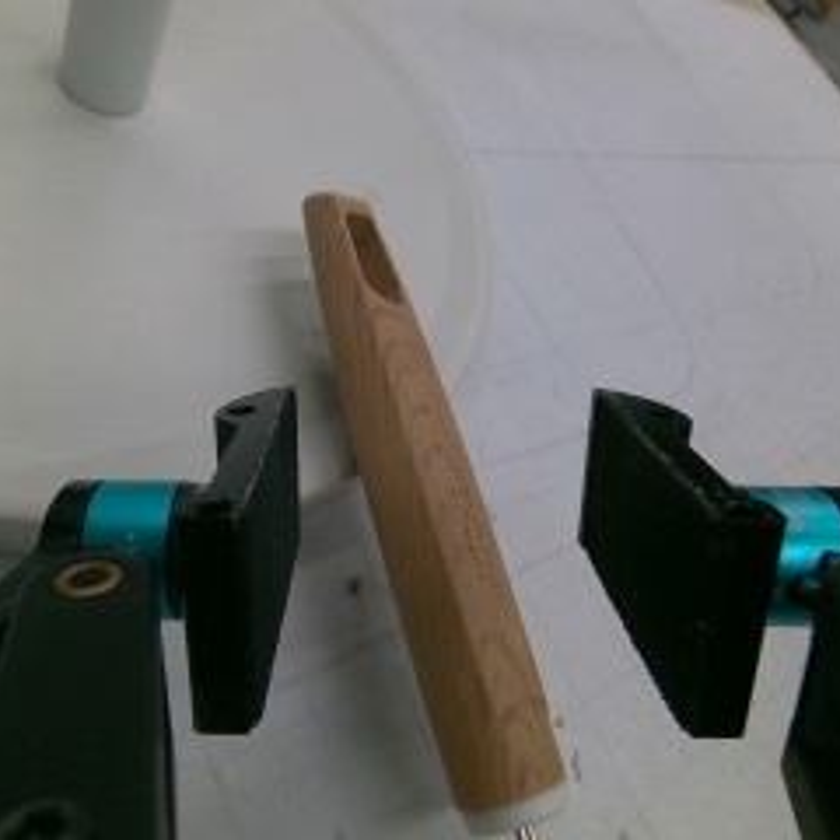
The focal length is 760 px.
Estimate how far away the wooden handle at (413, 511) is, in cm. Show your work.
Physical size ≈ 1.9 cm
Opposite edges: (377, 522), (478, 494)
Apparent size = √((478 - 377)² + (522 - 494)²) = 105 px
Distance from the camera = focal length × physical size / apparent size = 760 × 1.9 / 105 = 13.8 cm
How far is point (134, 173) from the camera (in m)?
0.16
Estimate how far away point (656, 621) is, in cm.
8.5
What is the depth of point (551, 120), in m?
0.28
